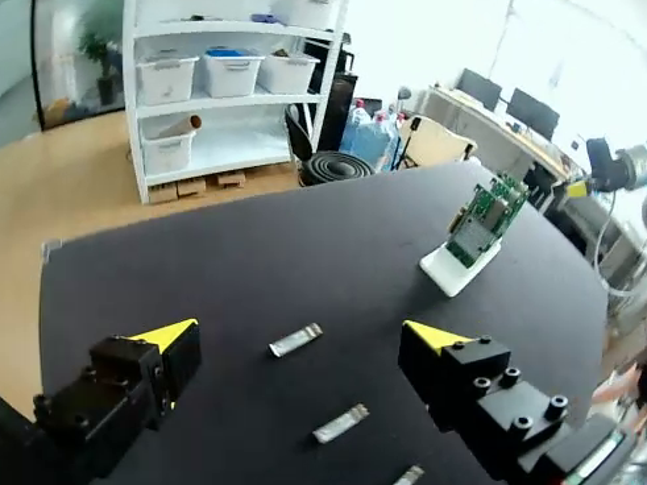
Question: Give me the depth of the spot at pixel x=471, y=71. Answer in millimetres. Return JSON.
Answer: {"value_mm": 2620}

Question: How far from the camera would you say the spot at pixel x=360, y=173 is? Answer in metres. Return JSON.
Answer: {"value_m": 1.08}

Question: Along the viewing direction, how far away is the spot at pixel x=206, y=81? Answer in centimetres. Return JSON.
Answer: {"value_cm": 115}

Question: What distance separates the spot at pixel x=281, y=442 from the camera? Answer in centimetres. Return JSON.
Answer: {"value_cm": 20}

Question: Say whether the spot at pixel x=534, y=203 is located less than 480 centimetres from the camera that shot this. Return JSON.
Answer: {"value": true}

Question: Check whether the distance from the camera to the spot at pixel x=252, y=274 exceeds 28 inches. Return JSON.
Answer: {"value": false}

